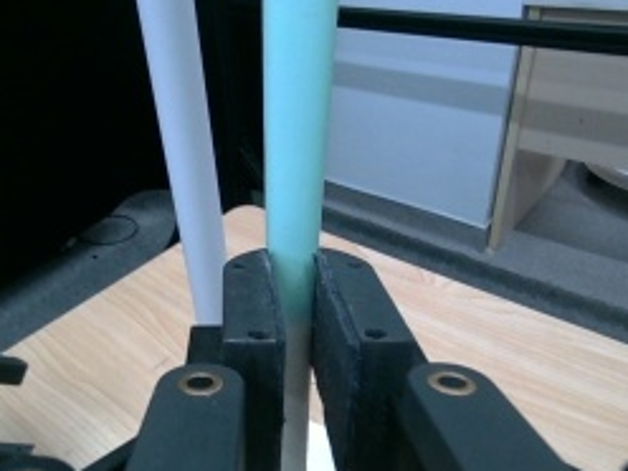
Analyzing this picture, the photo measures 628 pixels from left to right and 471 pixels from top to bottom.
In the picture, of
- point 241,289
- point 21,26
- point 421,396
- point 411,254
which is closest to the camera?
point 421,396

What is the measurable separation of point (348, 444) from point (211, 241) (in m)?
0.144

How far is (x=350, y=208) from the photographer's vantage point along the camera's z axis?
1.862 m

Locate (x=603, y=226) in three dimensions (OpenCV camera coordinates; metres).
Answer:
(0.842, -0.022, 1.732)

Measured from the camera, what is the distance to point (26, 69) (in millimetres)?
1366

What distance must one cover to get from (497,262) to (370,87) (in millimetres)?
615

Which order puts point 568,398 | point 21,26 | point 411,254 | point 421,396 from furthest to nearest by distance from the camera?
point 411,254
point 21,26
point 568,398
point 421,396

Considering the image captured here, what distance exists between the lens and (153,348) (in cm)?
53.4

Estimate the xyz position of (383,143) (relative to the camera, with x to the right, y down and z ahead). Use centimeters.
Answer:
(20.4, -27.7, 171.8)

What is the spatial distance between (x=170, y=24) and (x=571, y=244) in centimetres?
167.4

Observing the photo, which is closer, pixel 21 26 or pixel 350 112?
pixel 21 26

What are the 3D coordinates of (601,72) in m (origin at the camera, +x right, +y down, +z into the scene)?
(0.635, -0.362, 1.333)

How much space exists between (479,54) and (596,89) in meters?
0.273

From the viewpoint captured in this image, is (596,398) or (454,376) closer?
(454,376)

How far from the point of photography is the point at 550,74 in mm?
1397

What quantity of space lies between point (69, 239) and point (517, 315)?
146.8 cm

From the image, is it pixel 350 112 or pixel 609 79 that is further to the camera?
pixel 350 112

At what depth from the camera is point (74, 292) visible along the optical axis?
1563 mm

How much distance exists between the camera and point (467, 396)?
0.068 meters

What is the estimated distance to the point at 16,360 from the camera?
40.9 centimetres

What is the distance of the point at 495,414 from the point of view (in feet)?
0.213

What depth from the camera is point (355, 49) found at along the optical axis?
1.633 meters

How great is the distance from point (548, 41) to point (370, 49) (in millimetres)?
615
